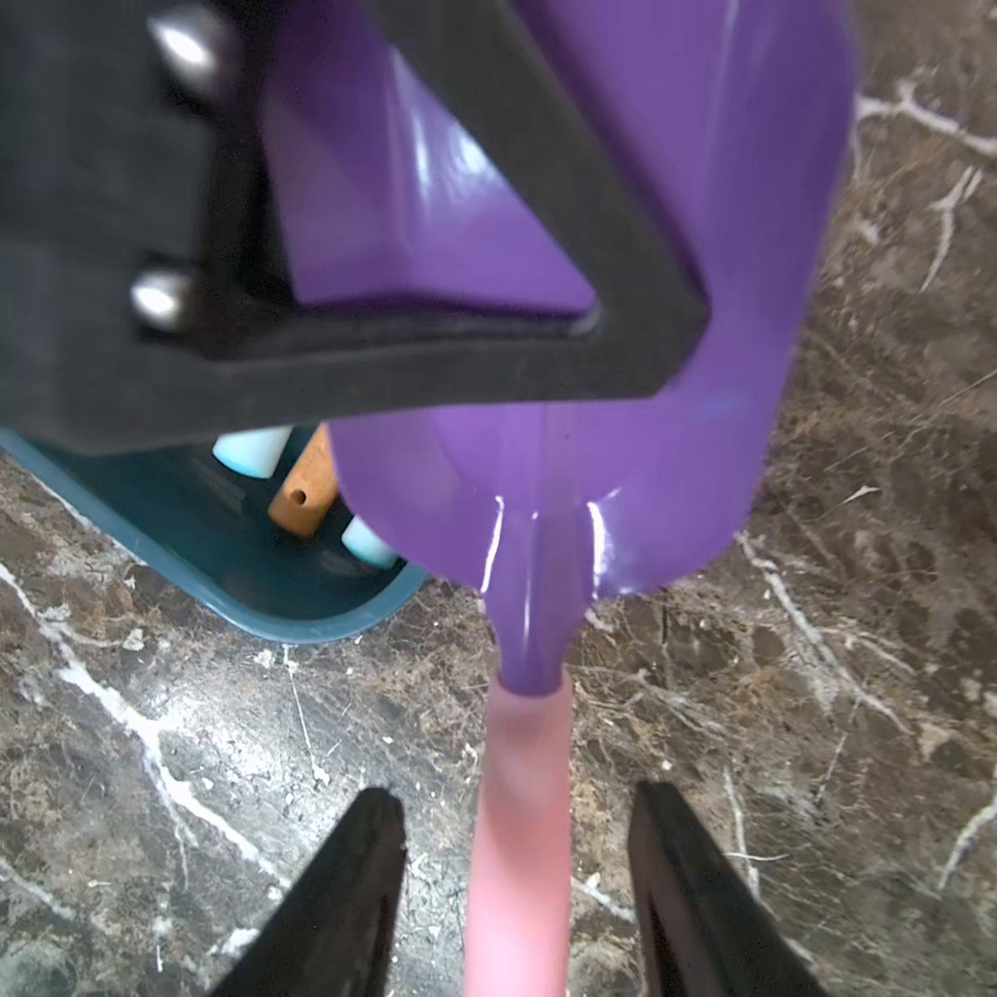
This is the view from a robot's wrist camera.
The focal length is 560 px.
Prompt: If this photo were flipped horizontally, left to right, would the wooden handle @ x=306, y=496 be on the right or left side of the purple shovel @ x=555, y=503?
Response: right

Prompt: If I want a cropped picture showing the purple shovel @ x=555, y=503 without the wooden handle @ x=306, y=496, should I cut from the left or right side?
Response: left

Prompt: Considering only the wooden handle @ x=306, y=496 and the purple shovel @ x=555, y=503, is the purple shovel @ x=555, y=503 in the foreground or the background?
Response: the foreground

